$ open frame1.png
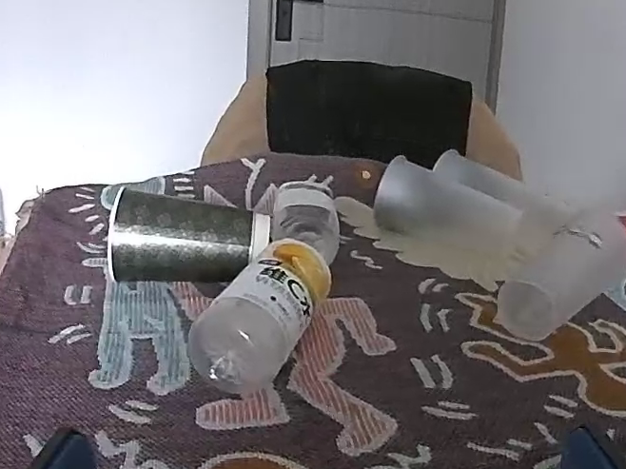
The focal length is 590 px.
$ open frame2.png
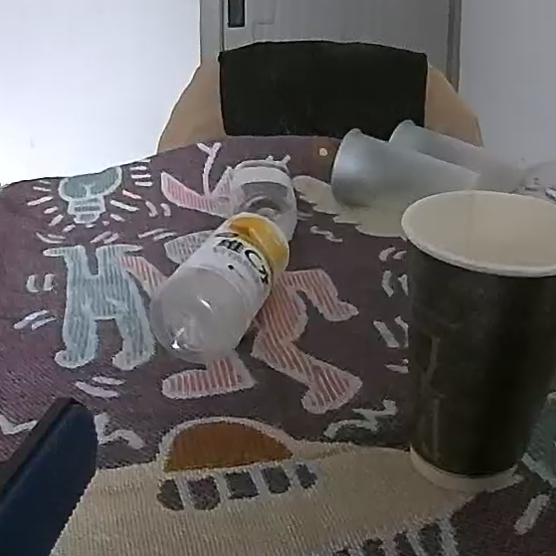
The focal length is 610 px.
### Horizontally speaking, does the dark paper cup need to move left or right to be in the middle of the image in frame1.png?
right

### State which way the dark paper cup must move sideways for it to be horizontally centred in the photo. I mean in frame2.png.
left

